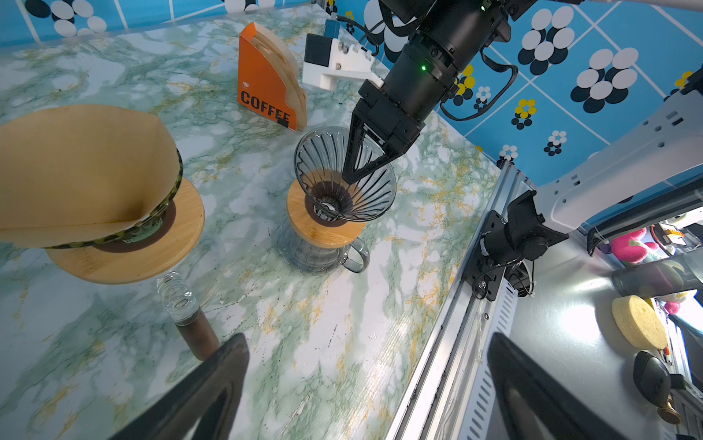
If the gripper moved sideways into the brown paper coffee filter at pixel (89, 161), which side of the gripper, left or right, would lead into the contact, as the camera sees it?
=> left
Poking the wooden disc at pixel (99, 266) so it moves away from the image's vertical centre line: left or right side?
=> right
For a loop over y counting up from 0 in top-left-origin pixel coordinates, which is reached first, the wooden disc at pixel (99, 266) or the brown paper coffee filter at pixel (89, 161)?
=> the brown paper coffee filter
Suppose the planner mirrors the frame horizontally. Which side, left or right, holds the brown paper coffee filter at pixel (89, 161)?
=> right
